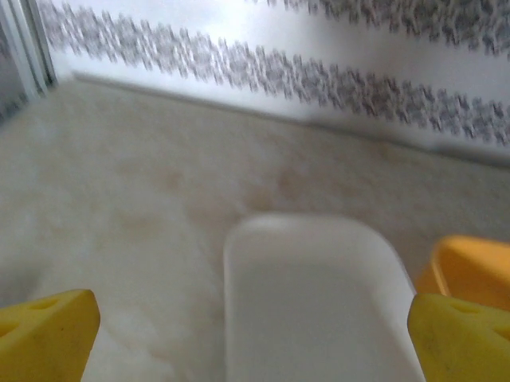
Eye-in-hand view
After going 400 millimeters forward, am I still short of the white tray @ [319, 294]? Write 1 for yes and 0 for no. 0
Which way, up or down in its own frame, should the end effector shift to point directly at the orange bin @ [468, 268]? Down.
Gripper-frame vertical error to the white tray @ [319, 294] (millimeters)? Down: 159 millimeters.
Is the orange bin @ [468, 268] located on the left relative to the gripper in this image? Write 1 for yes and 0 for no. 0
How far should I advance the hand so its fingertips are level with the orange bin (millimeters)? ~223 millimeters.
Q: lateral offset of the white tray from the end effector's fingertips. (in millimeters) Right: 69 millimeters.
